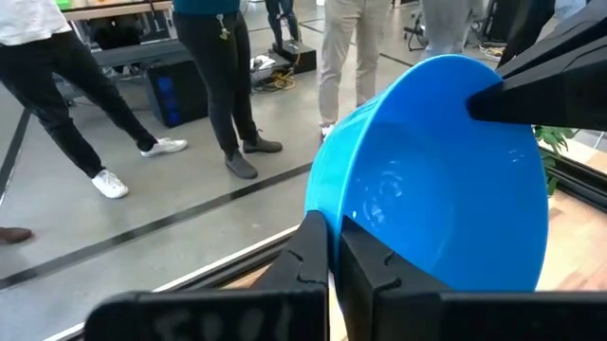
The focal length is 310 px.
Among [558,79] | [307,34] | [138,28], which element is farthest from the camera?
[307,34]

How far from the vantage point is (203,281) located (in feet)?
1.24

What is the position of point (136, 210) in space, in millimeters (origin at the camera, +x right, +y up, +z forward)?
(-981, -216, 1762)

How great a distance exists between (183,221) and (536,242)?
68.80 inches

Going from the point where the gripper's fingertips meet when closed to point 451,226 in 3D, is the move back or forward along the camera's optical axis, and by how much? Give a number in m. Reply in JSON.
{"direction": "forward", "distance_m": 0.052}

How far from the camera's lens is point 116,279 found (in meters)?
1.41

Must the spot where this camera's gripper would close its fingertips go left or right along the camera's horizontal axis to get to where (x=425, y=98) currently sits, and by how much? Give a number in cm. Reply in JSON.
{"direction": "right", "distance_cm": 4.5}

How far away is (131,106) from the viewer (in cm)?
281.3

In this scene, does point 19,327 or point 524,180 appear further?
point 19,327

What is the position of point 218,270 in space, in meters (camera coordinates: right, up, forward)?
(-0.111, -0.123, 0.388)

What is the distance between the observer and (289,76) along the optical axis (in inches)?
130.13

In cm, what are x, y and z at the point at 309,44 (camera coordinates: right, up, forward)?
(4.2, 157.7, 373.1)

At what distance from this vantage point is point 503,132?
0.15 metres

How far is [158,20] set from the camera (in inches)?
106.08

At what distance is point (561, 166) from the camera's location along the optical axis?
537mm

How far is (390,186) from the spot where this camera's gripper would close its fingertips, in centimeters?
6.1

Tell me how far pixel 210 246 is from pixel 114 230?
568 mm

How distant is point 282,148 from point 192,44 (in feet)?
3.21

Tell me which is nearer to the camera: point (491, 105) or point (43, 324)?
point (491, 105)

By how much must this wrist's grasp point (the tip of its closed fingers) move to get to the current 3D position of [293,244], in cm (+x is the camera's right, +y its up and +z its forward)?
(-1.3, 0.0, -3.0)

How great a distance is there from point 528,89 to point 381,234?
0.297ft

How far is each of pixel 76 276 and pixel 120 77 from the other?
75.33 inches

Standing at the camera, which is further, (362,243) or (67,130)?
(67,130)

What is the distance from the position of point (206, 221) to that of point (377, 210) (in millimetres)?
1650

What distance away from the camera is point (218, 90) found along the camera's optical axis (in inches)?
63.31

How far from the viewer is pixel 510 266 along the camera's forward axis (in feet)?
0.47

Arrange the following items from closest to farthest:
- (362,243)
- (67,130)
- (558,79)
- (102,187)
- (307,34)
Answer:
(362,243) < (558,79) < (67,130) < (102,187) < (307,34)
